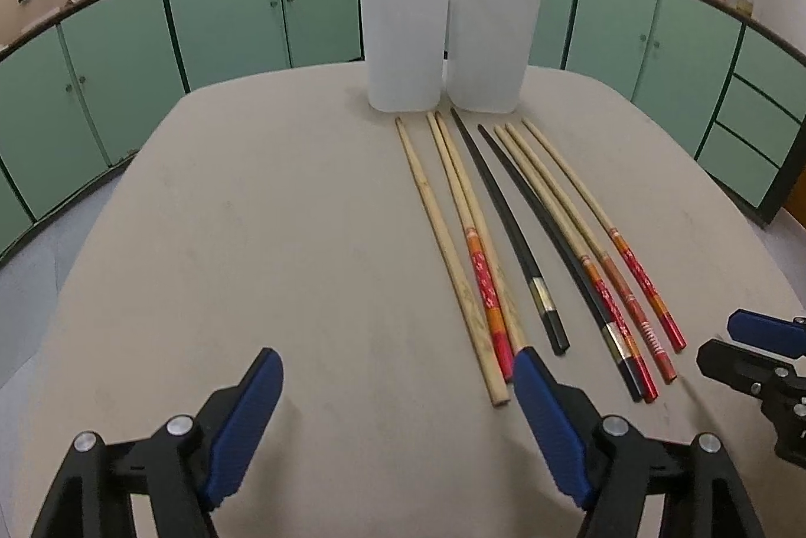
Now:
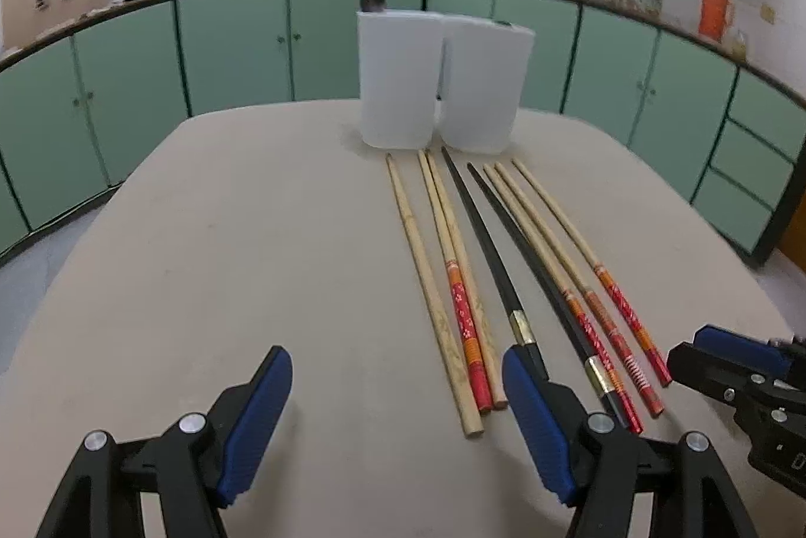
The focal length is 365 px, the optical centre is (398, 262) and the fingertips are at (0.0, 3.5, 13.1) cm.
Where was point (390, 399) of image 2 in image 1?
[418, 373]
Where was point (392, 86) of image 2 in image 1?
[399, 49]
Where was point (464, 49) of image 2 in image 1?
[471, 10]
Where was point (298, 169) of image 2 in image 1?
[307, 139]
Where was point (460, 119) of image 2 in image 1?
[469, 79]
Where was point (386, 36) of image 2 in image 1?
out of view
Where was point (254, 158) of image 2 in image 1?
[261, 131]
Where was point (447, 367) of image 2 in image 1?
[472, 337]
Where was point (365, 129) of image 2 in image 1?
[373, 93]
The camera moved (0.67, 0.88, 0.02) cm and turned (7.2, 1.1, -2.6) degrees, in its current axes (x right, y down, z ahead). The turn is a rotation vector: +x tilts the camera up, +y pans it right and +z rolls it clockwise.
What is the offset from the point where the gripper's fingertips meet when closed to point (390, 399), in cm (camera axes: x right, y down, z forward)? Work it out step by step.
In image 1: (418, 373)
Lens distortion: too large to triangulate
Estimated depth: about 13.9 cm
Right of the camera: about -0.3 cm
Down from the camera: about 5.5 cm
From the fingertips = (right, down, depth) - fingertips = (-0.3, 5.5, 13.9) - (0.0, 3.5, 13.1) = (-0.3, 2.0, 0.8) cm
If I closed now, would that point be between the fingertips? no
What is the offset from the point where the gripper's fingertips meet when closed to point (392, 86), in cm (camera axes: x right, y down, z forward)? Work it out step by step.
In image 1: (399, 49)
Lens distortion: too large to triangulate
Estimated depth: about 27.6 cm
Right of the camera: about -0.5 cm
Down from the camera: about -14.5 cm
From the fingertips = (right, down, depth) - fingertips = (-0.5, -14.5, 27.6) - (0.0, 3.5, 13.1) = (-0.5, -18.0, 14.5) cm
If I closed now, would that point be between the fingertips? no
